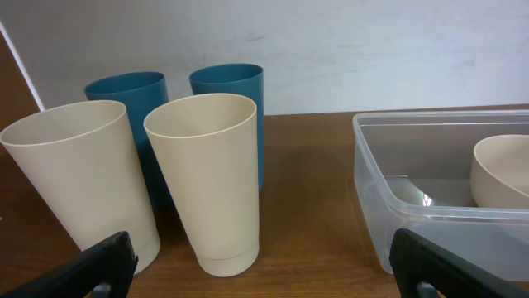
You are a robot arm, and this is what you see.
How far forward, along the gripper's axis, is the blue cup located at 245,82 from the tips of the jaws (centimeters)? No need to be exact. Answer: 22 centimeters.
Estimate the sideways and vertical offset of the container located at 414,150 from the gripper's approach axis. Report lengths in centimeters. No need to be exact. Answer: 21 centimeters to the right and 9 centimeters down.
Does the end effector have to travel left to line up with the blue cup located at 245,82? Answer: Yes.
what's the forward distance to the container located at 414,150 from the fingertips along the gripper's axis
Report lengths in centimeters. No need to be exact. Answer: 26 centimeters.
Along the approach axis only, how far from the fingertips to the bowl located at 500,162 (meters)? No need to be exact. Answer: 0.23 meters.
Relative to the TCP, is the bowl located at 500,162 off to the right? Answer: Yes.
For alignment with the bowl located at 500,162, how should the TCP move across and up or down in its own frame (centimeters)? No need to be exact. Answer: 30 centimeters to the right and 9 centimeters down.
